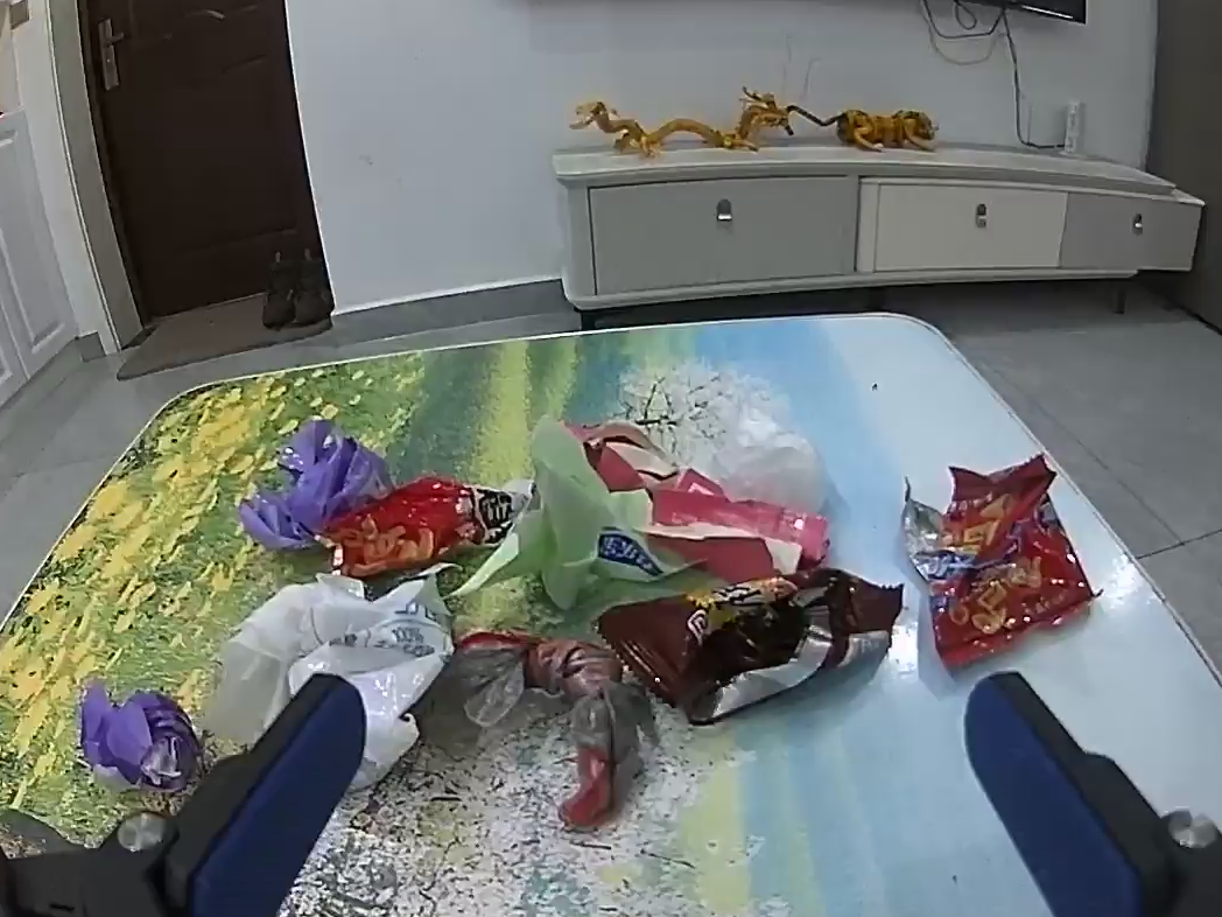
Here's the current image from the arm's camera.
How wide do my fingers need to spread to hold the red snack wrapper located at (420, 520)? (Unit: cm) 3.5
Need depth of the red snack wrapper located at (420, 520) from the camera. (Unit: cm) 28.7
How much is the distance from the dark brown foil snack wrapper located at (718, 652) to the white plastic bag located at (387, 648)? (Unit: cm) 10.7
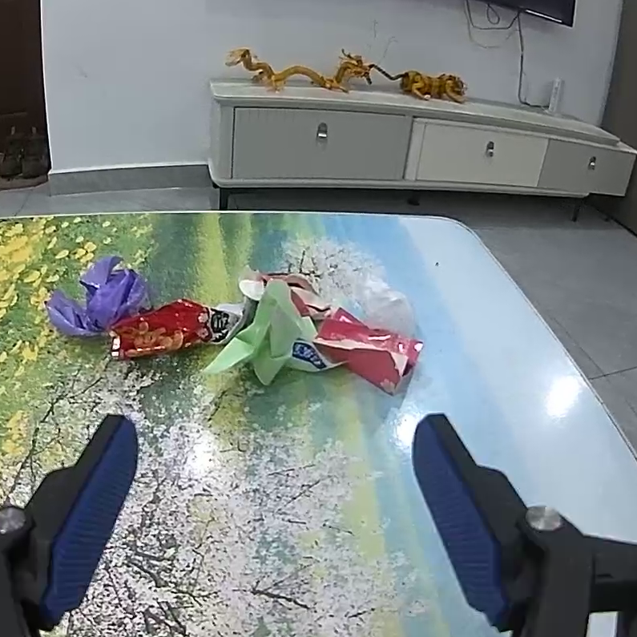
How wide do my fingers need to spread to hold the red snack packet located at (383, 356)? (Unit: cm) 3.3
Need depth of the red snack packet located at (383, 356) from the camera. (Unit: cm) 30.9
